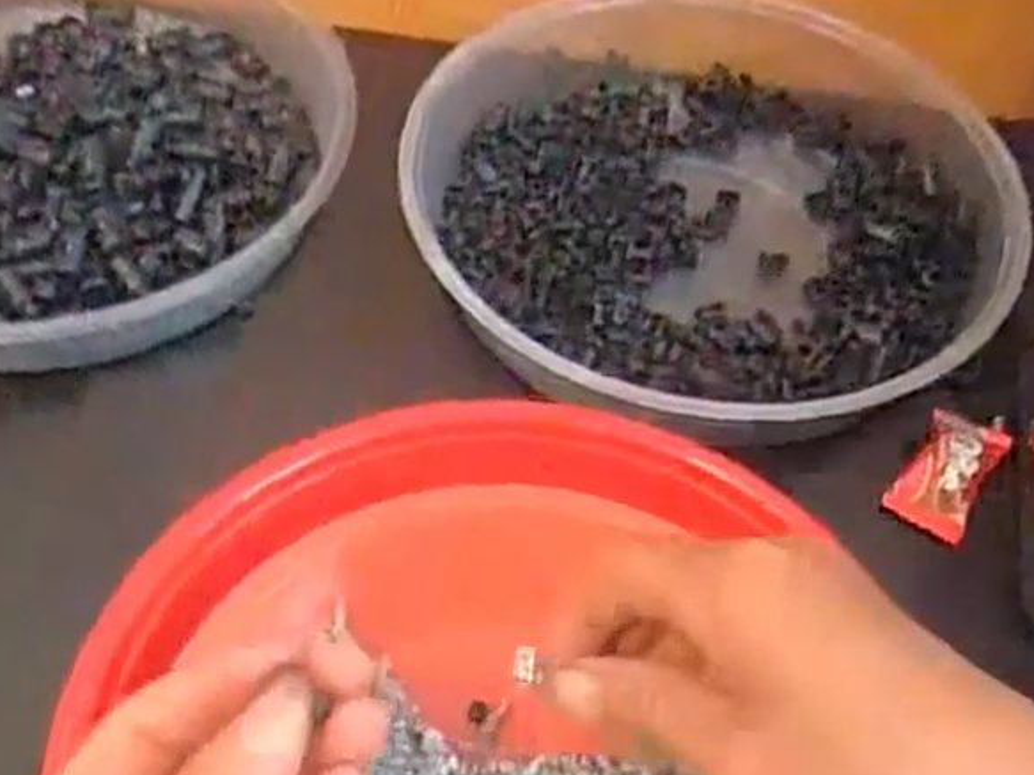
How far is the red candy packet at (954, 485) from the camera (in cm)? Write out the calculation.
Edges: (997, 423), (934, 538)
True size: about 4.4 cm
Size in the image = sqrt((997 - 934)^2 + (538 - 423)^2) = 131 px
Focal length: about 1230 px
Distance = focal length * true size / size in the image = 1230 * 4.4 / 131 = 41.3 cm
